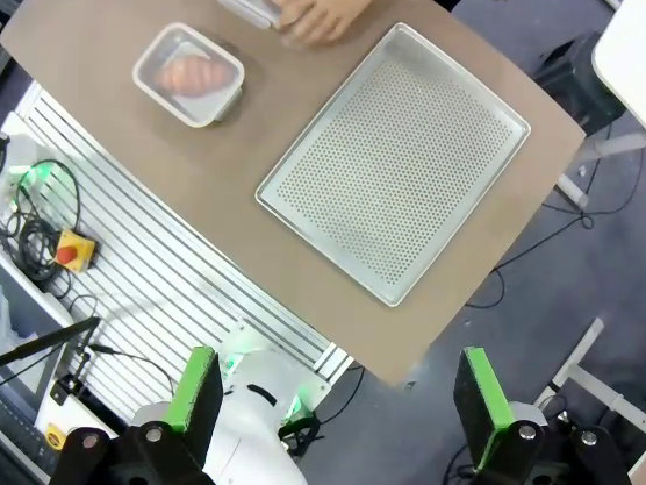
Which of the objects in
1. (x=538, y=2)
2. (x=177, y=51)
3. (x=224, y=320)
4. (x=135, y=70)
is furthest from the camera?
(x=538, y=2)

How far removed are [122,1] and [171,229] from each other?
1.647ft

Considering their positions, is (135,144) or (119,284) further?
(119,284)

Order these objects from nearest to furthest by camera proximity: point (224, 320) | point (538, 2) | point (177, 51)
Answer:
point (177, 51)
point (224, 320)
point (538, 2)

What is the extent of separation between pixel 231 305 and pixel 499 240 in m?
0.543

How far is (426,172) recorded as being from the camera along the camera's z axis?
68.8 cm

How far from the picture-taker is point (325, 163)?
697 mm

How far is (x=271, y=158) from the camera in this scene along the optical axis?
0.703 meters

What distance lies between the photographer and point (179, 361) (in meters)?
0.874

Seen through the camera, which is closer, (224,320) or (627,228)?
(224,320)

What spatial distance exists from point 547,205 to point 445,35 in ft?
3.750

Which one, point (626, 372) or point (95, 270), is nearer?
point (95, 270)

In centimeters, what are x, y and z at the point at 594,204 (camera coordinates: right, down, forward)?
(115.9, -16.3, 153.5)

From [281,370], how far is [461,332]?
1.023 metres

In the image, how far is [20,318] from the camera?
838 mm

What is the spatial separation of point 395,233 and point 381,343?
0.631ft

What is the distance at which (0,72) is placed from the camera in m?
1.579

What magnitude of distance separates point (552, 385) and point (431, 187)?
1.382m

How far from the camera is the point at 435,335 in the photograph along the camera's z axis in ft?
2.308

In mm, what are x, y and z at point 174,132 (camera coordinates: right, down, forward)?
(-268, -198, 709)

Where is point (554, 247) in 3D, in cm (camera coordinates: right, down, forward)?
(95.6, 2.1, 155.7)

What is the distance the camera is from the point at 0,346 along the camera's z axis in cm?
85.2

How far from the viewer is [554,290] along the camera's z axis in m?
1.566
